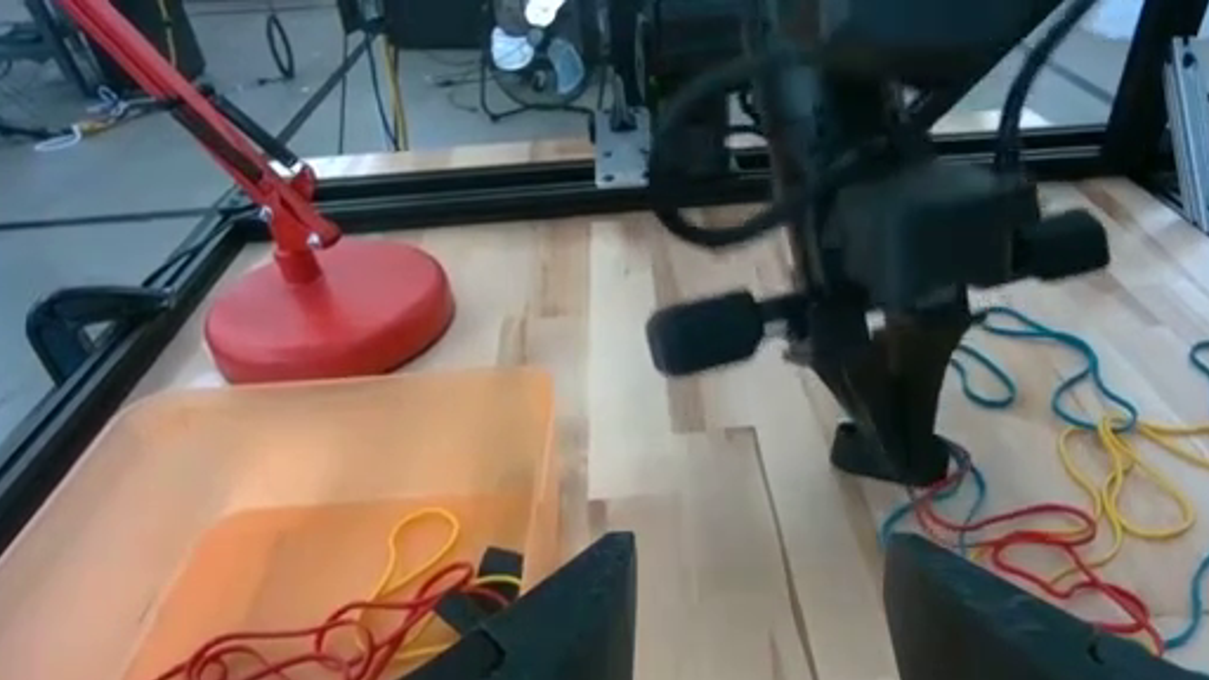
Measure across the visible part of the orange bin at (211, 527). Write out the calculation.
Actual span ~ 11.2 cm
Edge pixels: (191, 393), (265, 630)
Span in pixels = sqrt((265 - 191)**2 + (630 - 393)**2) = 248 px
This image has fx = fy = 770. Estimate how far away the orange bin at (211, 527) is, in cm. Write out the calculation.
Distance = focal length * actual span / span in pixels = 770 * 11.2 / 248 = 34.8 cm
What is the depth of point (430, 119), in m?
3.296
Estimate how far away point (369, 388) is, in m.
0.341
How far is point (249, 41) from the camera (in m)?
3.785
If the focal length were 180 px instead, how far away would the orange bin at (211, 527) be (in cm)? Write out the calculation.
Distance = focal length * actual span / span in pixels = 180 * 11.2 / 248 = 8.1 cm
